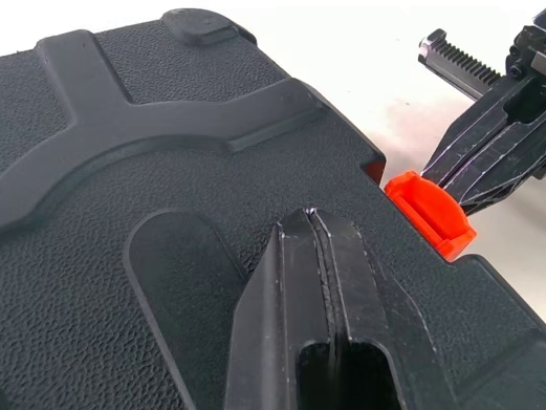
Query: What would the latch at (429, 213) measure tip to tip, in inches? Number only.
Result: 1.1
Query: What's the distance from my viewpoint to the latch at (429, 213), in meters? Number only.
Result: 0.120
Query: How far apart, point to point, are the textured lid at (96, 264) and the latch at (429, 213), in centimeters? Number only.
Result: 9.0
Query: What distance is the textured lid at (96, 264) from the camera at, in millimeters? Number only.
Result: 98
